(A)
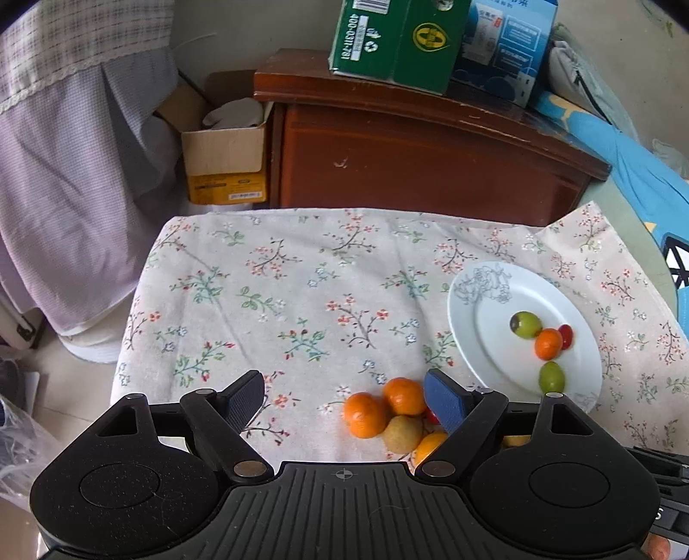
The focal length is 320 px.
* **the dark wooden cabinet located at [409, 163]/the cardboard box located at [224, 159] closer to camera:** dark wooden cabinet
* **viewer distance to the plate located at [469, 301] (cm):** 30.6
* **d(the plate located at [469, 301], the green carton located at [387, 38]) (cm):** 26.8
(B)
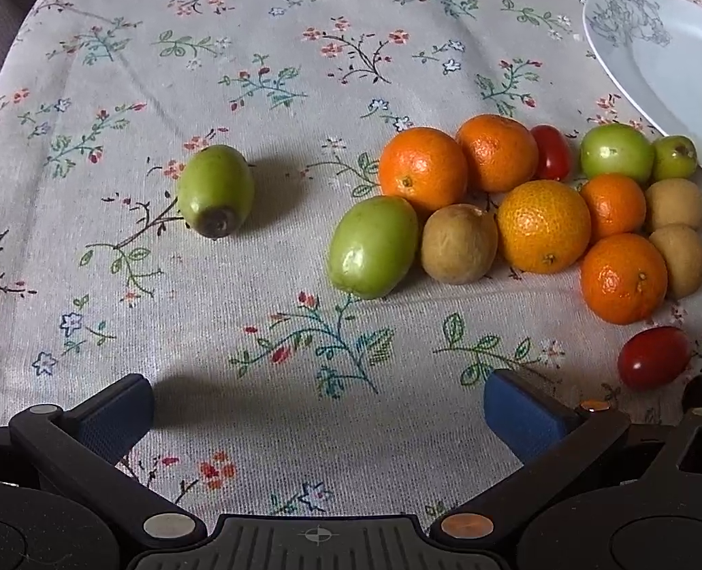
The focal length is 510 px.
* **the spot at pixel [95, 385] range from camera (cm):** 15.2
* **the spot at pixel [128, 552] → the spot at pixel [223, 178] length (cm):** 13.1
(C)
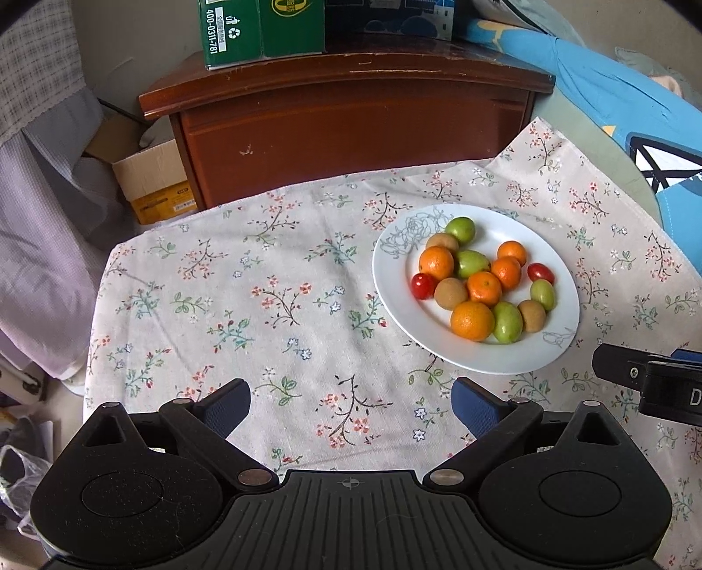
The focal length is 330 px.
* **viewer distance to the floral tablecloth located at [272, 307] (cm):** 27.8
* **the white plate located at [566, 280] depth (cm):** 28.0
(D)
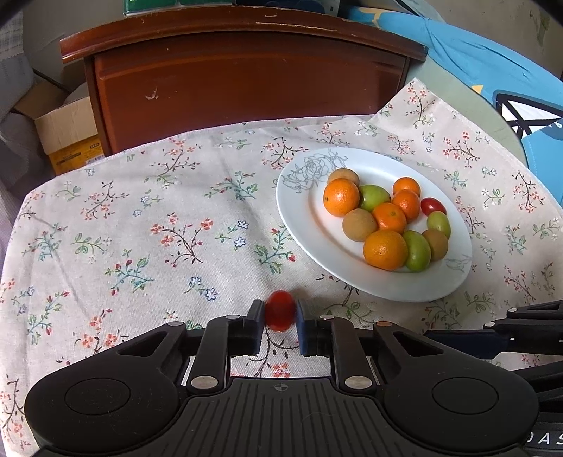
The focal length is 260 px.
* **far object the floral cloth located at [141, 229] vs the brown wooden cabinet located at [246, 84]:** brown wooden cabinet
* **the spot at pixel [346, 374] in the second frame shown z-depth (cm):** 16.0
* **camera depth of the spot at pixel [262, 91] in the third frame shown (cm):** 26.6
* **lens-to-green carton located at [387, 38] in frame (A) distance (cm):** 22.2
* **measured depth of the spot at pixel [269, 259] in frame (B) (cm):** 17.9
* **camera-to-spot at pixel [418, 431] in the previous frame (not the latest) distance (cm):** 21.1
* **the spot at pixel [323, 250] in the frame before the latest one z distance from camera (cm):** 31.5
